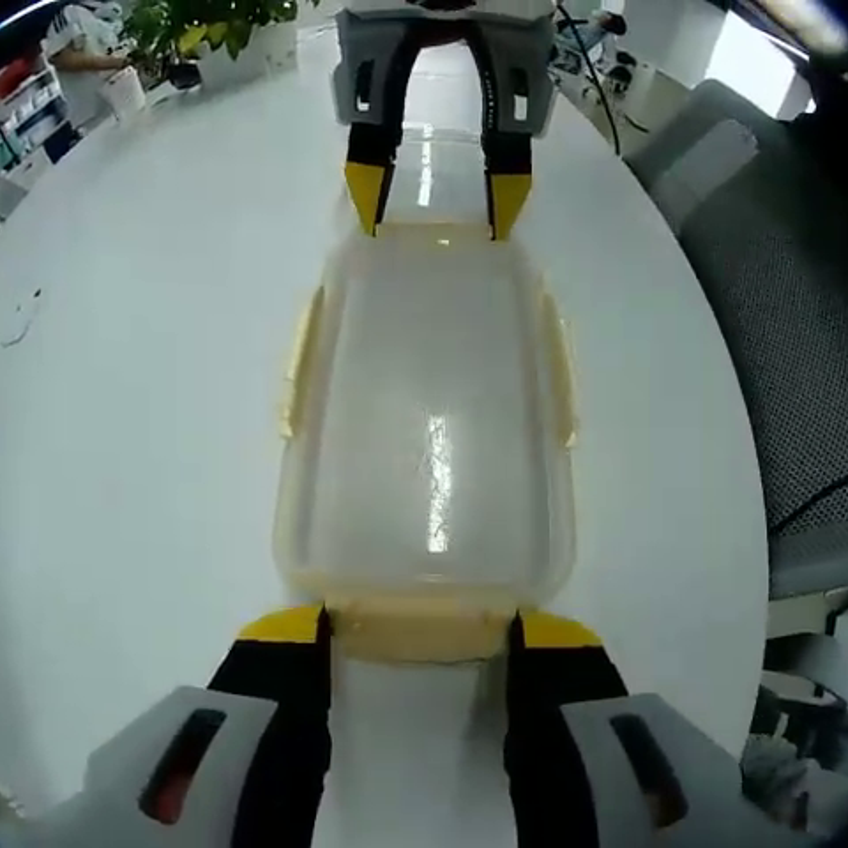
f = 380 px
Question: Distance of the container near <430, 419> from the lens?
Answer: About 16.2 centimeters.

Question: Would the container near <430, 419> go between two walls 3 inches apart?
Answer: No

